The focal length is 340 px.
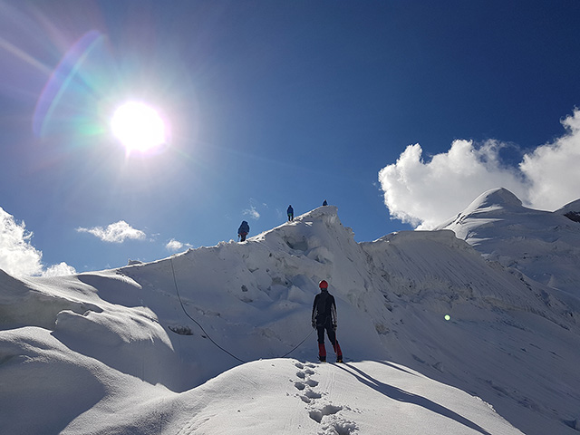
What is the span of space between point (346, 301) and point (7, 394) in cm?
985

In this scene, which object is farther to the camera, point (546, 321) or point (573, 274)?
point (573, 274)

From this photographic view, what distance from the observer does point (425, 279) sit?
21172mm

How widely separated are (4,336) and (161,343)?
2184 millimetres

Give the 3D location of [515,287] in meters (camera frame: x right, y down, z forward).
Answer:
(16.20, 5.05, 24.73)

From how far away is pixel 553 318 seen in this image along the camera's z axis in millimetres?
23719

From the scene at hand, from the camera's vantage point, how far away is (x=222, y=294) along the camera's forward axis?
795cm

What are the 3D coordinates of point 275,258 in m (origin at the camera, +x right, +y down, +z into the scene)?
(-0.44, 1.28, 10.68)

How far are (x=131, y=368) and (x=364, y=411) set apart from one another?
259 cm

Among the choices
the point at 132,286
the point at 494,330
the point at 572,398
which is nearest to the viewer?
the point at 132,286

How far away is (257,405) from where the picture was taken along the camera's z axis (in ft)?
10.6

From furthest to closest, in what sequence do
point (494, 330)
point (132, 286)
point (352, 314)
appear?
1. point (494, 330)
2. point (352, 314)
3. point (132, 286)

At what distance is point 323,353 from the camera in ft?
21.1

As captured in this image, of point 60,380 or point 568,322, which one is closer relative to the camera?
point 60,380

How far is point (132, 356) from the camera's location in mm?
4121

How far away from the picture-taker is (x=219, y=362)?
580 centimetres

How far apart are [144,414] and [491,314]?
2305cm

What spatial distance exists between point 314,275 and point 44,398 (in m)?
8.96

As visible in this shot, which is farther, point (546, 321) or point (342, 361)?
point (546, 321)

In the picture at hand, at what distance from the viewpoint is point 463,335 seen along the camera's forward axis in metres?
16.4

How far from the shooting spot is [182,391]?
4.42 metres

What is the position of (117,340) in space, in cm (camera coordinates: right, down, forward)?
(-209, 149, 417)

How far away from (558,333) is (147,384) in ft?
83.0
